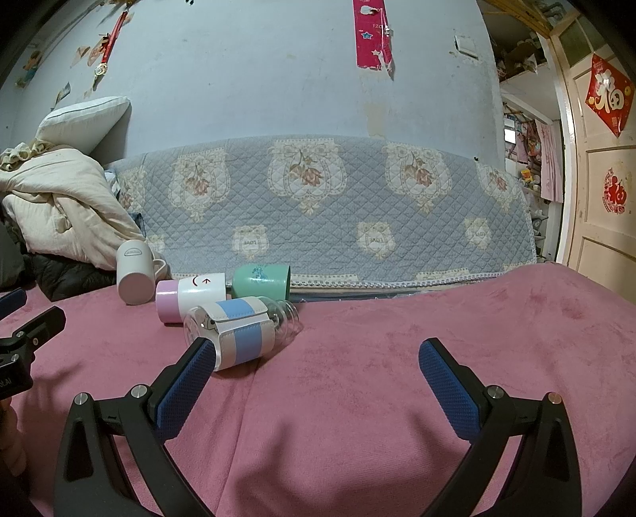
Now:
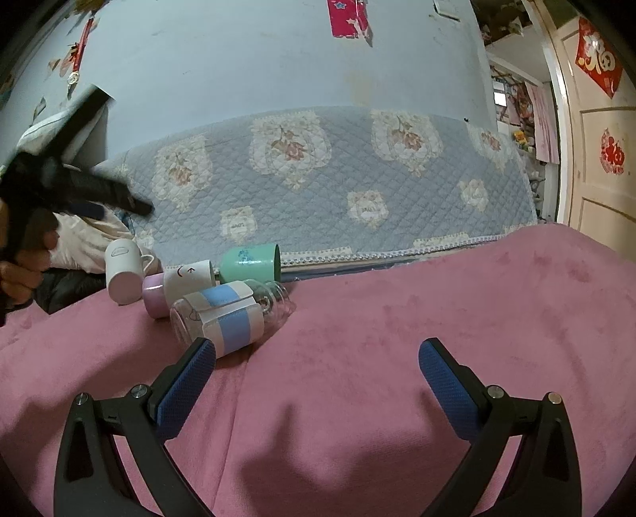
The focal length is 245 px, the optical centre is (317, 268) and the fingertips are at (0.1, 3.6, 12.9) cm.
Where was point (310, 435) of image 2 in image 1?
[317, 442]
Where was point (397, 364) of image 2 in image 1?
[398, 384]
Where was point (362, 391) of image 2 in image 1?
[366, 405]
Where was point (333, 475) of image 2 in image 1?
[339, 479]
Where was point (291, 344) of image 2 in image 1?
[298, 361]
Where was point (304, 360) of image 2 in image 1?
[312, 375]
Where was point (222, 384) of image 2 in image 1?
[230, 392]
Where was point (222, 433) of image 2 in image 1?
[228, 438]
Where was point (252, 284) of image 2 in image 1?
[265, 301]
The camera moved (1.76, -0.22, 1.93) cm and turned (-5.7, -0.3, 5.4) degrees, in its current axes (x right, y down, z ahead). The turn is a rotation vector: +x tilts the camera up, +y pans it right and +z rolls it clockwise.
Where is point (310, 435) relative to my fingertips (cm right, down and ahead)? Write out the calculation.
Same point in image 1: (317, 442)
Lens distortion: too large to triangulate
Depth ≈ 14.5 cm
Right of the camera ≈ -0.5 cm
Down from the camera ≈ 11.9 cm
From the fingertips = (right, down, depth) - fingertips = (-0.5, 11.9, 14.5) - (0.1, 3.6, 12.9) = (-0.6, 8.3, 1.6) cm
Between the fingers? no
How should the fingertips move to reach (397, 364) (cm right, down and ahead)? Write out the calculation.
Same point in image 1: (398, 384)
Lens distortion: too large to triangulate
Depth ≈ 19.9 cm
Right of the camera ≈ 7.1 cm
Down from the camera ≈ 8.6 cm
From the fingertips = (right, down, depth) - fingertips = (7.1, 8.6, 19.9) - (0.1, 3.6, 12.9) = (7.0, 5.0, 7.0) cm
Between the fingers? no
